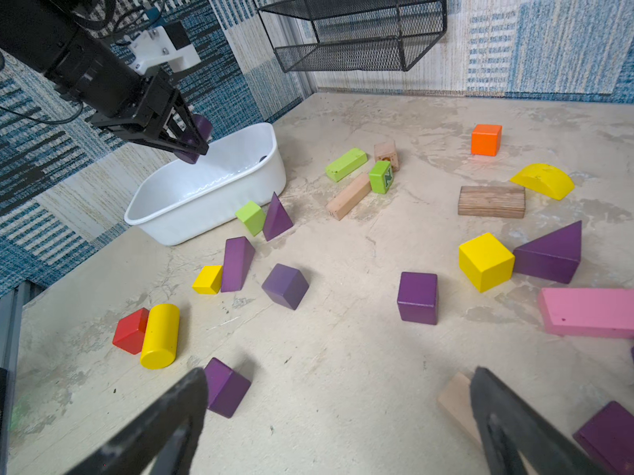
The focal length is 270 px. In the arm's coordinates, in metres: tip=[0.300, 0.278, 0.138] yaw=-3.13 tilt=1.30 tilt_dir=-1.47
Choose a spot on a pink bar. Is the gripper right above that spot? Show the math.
Pink bar: at (586, 312)
Where the gripper would land: (394, 460)
Offset right in the picture ~ 0.146 m
Offset up in the picture ~ 0.068 m
Picture right, in the arm's axes = (cos(yaw), sin(yaw)) = (cos(-3.13), sin(-3.13)) = (-1.000, -0.012)
Picture up, in the arm's axes = (-sin(yaw), cos(yaw)) = (0.012, -1.000)
Move = offset right * picture right + offset up * picture up = 0.146 * (-1.000, -0.012) + 0.068 * (0.012, -1.000) = (-0.145, -0.070) m
Goal = tip + move = (0.300, 0.278) + (-0.145, -0.070) = (0.155, 0.208) m
Distance to move = sqrt((-0.145)**2 + (-0.070)**2) = 0.161 m
Lined up (within 0.02 m)? 0.161 >= 0.02, so no
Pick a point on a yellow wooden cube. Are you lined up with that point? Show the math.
Yellow wooden cube: at (485, 259)
Where the gripper would land: (394, 460)
Offset right in the picture ~ 0.095 m
Offset up in the picture ~ 0.113 m
Picture right, in the arm's axes = (cos(yaw), sin(yaw)) = (cos(-3.13), sin(-3.13)) = (-1.000, -0.012)
Picture up, in the arm's axes = (-sin(yaw), cos(yaw)) = (0.012, -1.000)
Move = offset right * picture right + offset up * picture up = 0.095 * (-1.000, -0.012) + 0.113 * (0.012, -1.000) = (-0.094, -0.114) m
Goal = tip + move = (0.300, 0.278) + (-0.094, -0.114) = (0.206, 0.164) m
Distance to move = sqrt((-0.094)**2 + (-0.114)**2) = 0.148 m
Lined up (within 0.02 m)? 0.148 >= 0.02, so no
